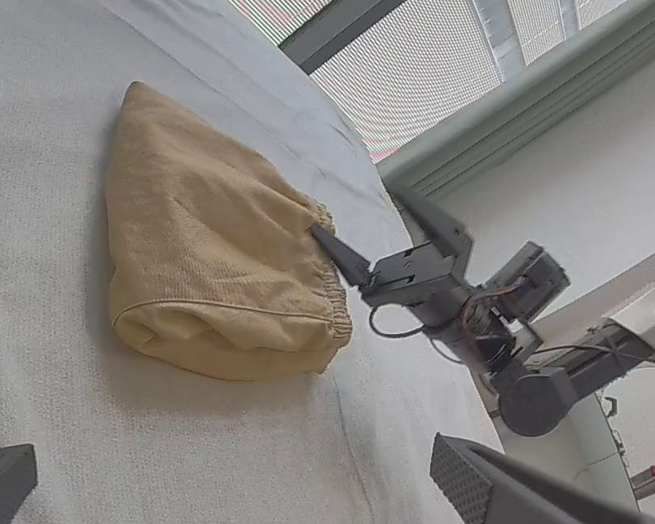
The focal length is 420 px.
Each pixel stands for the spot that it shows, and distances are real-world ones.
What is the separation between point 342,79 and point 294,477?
1.499m

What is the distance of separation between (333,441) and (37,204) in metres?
0.326

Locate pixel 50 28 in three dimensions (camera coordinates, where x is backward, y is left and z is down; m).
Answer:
(-0.294, 0.242, -0.215)

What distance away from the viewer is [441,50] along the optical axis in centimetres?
158.0

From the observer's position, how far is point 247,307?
0.270 m

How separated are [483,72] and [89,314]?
6.330ft

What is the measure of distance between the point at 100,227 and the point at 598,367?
423 millimetres

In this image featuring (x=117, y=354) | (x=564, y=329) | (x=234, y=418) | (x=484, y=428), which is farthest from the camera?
(x=564, y=329)

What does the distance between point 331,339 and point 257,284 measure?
10.1cm

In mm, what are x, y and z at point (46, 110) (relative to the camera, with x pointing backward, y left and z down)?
(-254, 204, -114)

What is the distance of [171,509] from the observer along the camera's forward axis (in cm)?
20.9

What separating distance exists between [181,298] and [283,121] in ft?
2.075

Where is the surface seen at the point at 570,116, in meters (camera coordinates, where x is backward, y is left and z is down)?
(-1.988, -1.249, -0.695)

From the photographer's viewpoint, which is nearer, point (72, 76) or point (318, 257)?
point (72, 76)

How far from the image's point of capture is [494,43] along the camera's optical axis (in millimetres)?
1627

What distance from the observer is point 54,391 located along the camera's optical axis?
7.13 inches

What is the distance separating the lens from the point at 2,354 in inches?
6.38

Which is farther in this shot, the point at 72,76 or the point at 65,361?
the point at 72,76

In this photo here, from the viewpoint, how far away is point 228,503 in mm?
248

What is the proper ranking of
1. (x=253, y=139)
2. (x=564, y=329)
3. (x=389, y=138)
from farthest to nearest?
(x=564, y=329), (x=389, y=138), (x=253, y=139)

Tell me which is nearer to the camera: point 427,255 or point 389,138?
point 427,255

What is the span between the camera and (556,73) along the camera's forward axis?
1711mm

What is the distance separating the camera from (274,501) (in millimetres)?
284
